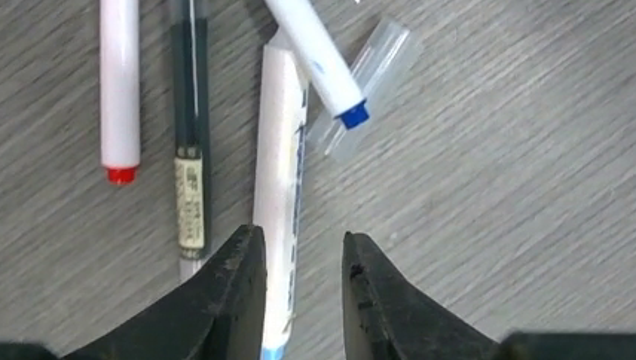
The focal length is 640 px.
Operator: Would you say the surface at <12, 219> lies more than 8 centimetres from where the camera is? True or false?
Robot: true
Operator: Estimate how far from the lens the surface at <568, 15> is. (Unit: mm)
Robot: approx. 184 millimetres
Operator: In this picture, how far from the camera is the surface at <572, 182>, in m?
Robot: approx. 0.201 metres
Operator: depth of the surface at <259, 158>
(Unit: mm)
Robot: approx. 176 millimetres
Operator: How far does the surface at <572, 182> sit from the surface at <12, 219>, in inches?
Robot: approx. 6.5 inches
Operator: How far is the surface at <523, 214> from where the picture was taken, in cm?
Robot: approx. 20.2 centimetres
